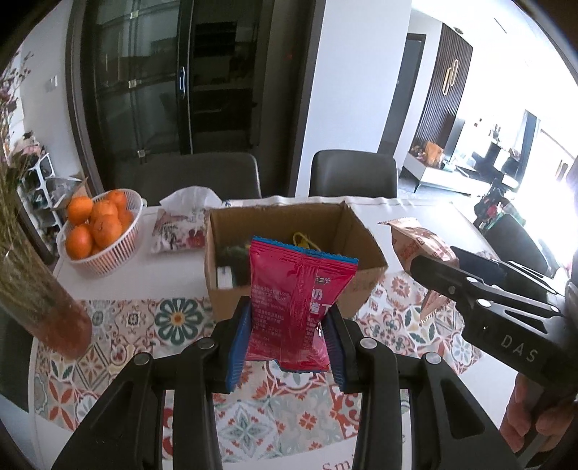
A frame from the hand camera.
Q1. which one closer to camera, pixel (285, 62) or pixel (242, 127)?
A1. pixel (285, 62)

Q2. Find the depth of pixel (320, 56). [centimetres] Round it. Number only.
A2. 93

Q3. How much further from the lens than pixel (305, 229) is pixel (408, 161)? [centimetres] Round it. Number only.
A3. 200

